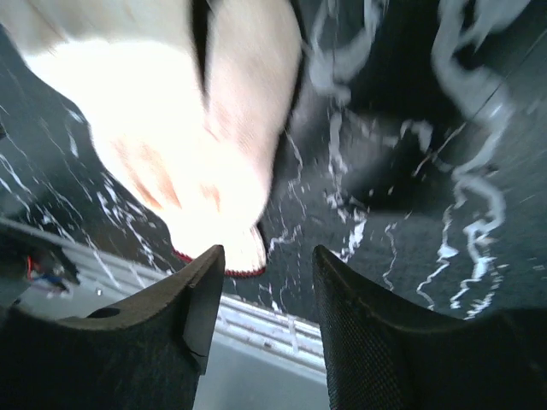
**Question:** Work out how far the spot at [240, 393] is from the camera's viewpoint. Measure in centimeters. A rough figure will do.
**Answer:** 40 centimeters

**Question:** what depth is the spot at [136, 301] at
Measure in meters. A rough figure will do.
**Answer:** 0.08 meters

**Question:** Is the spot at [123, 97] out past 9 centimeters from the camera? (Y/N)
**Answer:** Y

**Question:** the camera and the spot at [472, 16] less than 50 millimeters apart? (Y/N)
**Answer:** N

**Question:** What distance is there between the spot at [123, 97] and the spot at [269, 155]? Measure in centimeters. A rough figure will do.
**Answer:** 8 centimeters

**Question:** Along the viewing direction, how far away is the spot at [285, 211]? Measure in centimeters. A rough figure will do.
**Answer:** 17 centimeters

